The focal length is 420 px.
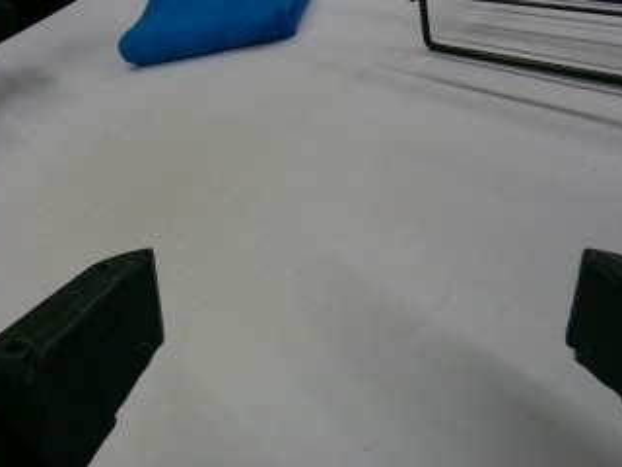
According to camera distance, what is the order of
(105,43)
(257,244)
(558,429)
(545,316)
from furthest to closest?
(105,43) > (257,244) > (545,316) > (558,429)

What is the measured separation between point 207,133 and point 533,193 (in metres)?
0.187

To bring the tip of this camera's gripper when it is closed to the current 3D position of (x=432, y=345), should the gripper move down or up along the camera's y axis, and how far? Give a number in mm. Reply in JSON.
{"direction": "down", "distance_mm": 31}

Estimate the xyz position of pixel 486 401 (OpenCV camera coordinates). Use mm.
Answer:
(53, 50, 125)

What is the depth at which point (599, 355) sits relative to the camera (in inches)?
3.06

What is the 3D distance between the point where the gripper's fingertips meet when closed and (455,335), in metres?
0.053

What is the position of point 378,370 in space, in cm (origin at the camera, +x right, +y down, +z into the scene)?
(2.2, 4.6, 14.0)

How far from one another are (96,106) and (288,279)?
25.3cm

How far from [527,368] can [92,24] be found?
0.534 meters

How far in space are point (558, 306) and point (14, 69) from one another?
533 millimetres

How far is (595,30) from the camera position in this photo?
218mm

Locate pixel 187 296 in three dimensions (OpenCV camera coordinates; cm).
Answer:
(-5.3, 2.7, 18.4)

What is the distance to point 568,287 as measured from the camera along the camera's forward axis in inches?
5.46

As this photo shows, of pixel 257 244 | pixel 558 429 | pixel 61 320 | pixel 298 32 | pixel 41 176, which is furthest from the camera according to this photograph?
pixel 298 32

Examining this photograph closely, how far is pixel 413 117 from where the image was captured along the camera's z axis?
216 mm

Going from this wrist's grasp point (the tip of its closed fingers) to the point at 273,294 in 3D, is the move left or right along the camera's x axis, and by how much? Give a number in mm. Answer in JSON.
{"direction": "left", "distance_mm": 27}

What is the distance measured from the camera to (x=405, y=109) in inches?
8.73

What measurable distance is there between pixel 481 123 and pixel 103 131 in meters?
0.251

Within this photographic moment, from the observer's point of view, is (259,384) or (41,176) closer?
(259,384)

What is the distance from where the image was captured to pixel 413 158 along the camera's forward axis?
0.198 meters

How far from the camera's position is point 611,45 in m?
0.207

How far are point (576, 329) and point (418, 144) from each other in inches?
5.30

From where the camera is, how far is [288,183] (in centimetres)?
21.1

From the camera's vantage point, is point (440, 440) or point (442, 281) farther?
point (442, 281)

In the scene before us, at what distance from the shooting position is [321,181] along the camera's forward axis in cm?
20.5

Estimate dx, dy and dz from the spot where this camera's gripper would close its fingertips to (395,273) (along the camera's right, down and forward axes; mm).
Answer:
(20, 9, 49)

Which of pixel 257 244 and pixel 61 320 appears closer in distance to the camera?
pixel 61 320
